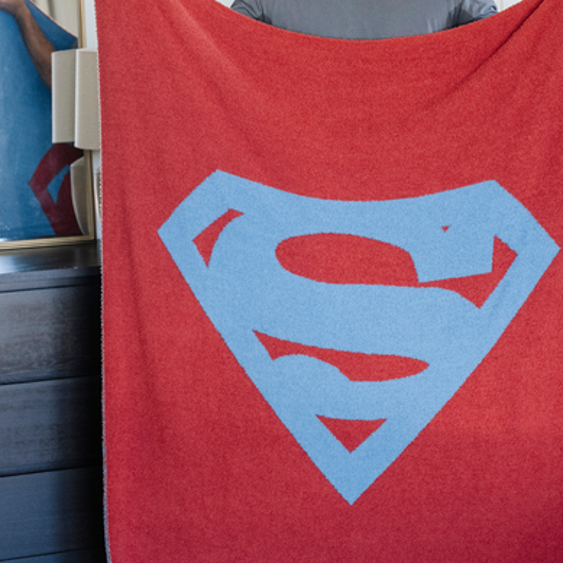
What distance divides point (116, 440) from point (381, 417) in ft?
1.71

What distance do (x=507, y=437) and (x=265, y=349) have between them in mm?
492

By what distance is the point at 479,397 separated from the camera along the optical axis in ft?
5.81

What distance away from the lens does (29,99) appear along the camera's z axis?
7.84 ft

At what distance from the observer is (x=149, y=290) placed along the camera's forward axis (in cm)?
180

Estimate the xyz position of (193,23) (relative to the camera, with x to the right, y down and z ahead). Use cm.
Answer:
(-17, -50, 175)

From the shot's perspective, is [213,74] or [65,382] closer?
[213,74]

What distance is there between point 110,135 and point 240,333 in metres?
0.46

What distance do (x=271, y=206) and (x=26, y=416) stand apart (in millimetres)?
792

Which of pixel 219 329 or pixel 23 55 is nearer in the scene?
pixel 219 329

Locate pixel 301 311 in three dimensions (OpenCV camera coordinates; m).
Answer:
(0.04, 0.06, 1.78)

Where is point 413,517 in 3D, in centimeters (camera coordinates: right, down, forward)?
(25, 45, 180)

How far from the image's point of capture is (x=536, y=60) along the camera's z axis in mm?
1713

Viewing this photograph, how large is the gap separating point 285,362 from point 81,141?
33.4 inches

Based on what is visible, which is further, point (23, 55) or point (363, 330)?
point (23, 55)

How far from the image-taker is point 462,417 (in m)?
1.78

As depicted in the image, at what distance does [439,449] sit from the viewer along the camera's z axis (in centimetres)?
178

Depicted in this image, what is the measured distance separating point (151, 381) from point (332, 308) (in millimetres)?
384

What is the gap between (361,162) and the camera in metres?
1.76

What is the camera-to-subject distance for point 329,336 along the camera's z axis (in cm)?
179

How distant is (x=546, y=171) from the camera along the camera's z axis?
1730 mm
